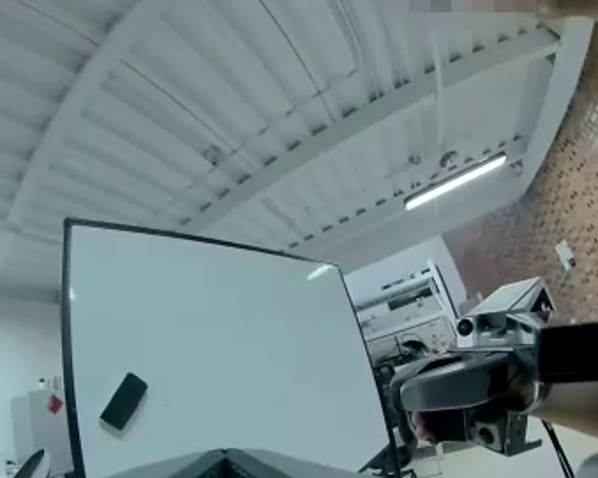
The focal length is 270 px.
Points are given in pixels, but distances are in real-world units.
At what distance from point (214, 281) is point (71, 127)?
5.173 ft

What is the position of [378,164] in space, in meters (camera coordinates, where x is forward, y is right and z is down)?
(2.905, 0.827, -0.776)

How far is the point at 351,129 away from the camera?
2.23 m

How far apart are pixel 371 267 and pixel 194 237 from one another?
3.71m

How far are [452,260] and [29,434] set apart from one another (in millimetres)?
7032

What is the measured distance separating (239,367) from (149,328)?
0.27 metres

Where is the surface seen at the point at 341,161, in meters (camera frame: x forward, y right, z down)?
(2.682, 0.412, -0.744)

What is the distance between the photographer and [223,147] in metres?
2.06

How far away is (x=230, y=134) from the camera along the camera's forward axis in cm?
198.8

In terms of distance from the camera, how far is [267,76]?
1710 millimetres

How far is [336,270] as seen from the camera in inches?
54.65

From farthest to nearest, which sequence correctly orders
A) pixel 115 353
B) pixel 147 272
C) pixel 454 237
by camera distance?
pixel 454 237
pixel 147 272
pixel 115 353

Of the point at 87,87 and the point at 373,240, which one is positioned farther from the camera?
the point at 373,240

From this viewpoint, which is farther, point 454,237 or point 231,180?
point 454,237

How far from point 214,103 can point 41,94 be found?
107.1cm

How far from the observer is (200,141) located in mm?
1932

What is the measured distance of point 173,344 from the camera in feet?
1.78

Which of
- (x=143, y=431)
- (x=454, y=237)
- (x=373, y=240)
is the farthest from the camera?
(x=454, y=237)

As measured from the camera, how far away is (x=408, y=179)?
3.31m

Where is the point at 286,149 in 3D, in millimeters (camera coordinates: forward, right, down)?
(2336, -87, -766)

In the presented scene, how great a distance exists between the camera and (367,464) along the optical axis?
0.83m

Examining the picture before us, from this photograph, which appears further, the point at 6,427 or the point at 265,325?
the point at 6,427

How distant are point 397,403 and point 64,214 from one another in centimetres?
268.1
